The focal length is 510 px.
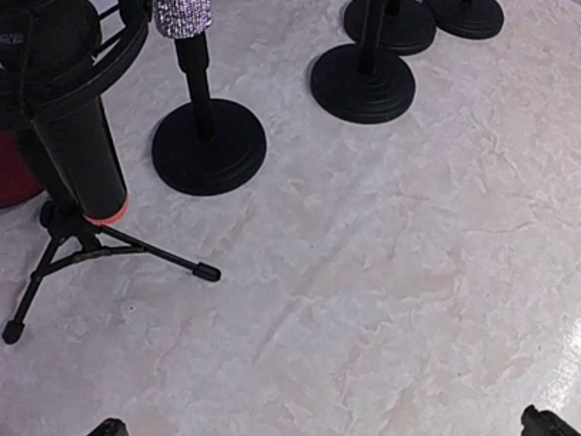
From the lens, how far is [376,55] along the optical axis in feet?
1.614

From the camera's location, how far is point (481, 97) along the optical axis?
52.4 centimetres

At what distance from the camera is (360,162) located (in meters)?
0.474

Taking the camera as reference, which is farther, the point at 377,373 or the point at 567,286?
the point at 567,286

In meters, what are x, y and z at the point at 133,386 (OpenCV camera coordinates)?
(-0.122, 0.130, 0.363)

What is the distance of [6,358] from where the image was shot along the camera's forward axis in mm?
368

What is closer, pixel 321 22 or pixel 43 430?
pixel 43 430

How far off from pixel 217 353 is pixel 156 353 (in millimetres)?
49

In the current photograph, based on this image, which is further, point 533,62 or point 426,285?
point 533,62

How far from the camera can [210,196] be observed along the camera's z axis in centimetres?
45.3

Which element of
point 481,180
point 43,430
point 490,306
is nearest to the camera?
point 43,430

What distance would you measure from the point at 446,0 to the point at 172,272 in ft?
1.591

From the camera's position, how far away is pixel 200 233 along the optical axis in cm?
43.3

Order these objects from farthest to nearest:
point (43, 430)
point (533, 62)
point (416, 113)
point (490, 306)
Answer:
point (533, 62)
point (416, 113)
point (490, 306)
point (43, 430)

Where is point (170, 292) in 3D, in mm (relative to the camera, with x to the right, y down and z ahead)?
(-98, 61, 404)

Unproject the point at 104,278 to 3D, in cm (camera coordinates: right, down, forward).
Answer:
(-15.8, 5.2, 40.9)

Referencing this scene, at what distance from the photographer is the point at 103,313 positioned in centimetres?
39.3

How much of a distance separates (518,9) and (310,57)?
0.332 metres

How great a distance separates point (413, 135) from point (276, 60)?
17.6cm

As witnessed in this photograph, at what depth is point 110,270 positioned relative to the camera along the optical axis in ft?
1.356

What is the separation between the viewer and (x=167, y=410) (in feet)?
1.163

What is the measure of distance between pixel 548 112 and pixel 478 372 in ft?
1.055

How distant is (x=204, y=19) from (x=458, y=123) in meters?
0.313
